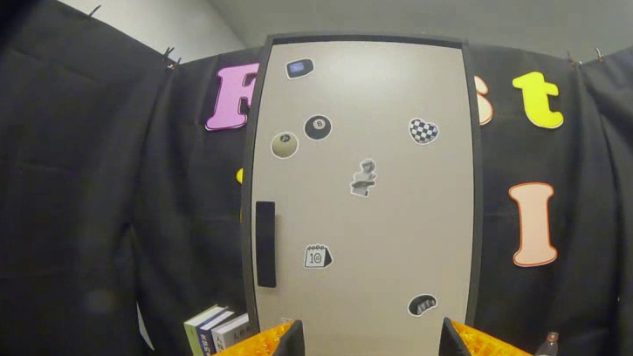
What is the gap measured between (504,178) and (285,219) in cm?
74.7

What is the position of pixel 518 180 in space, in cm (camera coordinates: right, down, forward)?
(65.4, -1.1, 77.3)

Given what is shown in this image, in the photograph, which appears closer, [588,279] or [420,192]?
[420,192]

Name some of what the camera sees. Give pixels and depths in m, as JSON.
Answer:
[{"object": "black vertical handle", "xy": [265, 243], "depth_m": 0.417}, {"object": "tall shoe cabinet", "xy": [363, 236], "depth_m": 0.411}, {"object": "small bottle", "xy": [548, 346], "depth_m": 0.464}]

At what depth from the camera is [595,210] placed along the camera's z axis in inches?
24.04

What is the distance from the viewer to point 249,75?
3.574ft

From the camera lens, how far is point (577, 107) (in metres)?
0.727

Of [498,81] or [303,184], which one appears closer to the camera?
[303,184]

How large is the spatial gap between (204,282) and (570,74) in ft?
5.640

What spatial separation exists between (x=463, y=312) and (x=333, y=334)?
214mm

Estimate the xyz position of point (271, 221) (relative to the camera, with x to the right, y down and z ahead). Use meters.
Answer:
(-0.068, 0.072, 0.421)

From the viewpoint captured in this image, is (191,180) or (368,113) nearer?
(368,113)

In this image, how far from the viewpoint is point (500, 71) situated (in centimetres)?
87.9

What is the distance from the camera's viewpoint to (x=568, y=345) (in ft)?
1.713

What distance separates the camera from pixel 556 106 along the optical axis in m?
0.782

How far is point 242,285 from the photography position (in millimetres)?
898

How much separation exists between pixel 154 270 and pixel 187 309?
219 millimetres

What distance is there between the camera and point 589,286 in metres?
0.555
